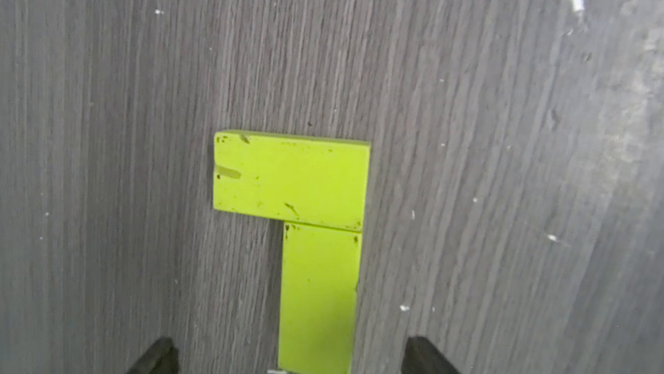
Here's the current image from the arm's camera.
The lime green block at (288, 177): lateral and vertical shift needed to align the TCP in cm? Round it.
right by 0 centimeters / up by 3 centimeters
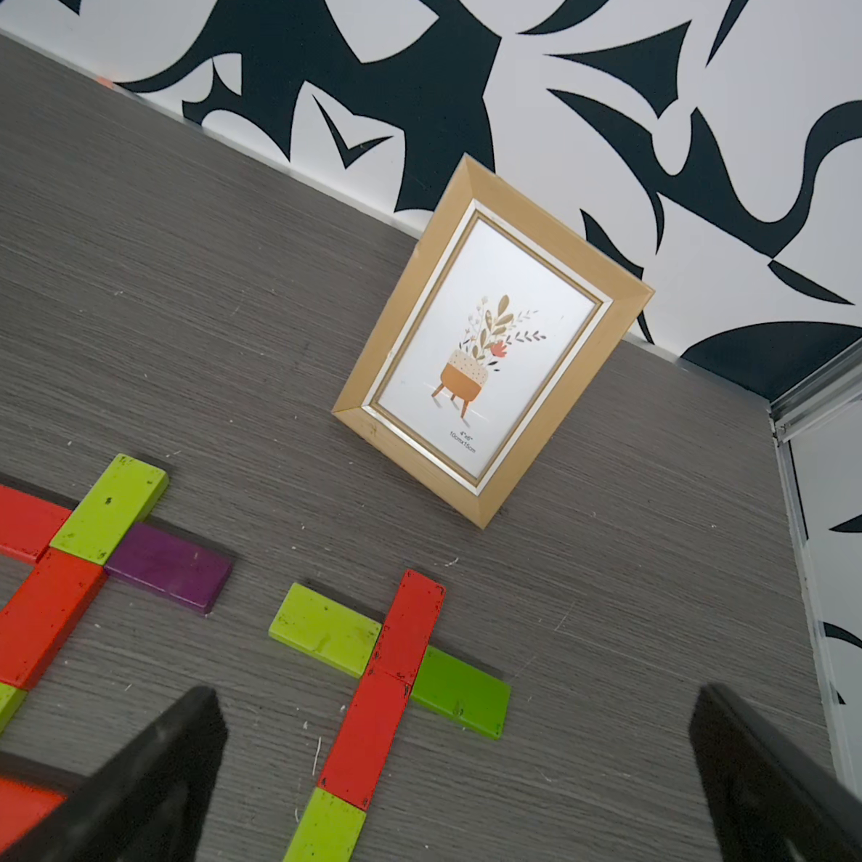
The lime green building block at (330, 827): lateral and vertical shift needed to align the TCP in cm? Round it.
left by 7 centimeters / down by 19 centimeters
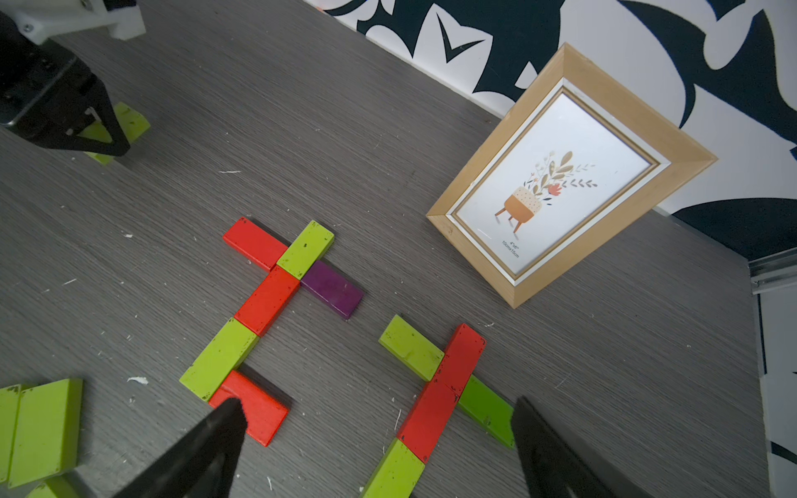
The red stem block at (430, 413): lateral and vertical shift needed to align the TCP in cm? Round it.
right by 4 centimeters / down by 14 centimeters
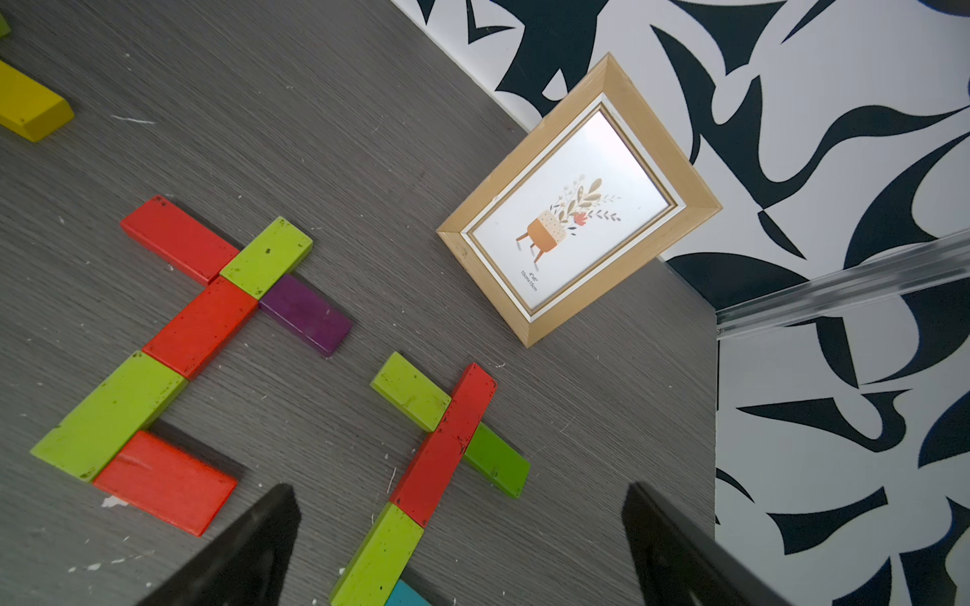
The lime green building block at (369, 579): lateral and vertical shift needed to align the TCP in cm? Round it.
left by 6 centimeters / down by 15 centimeters
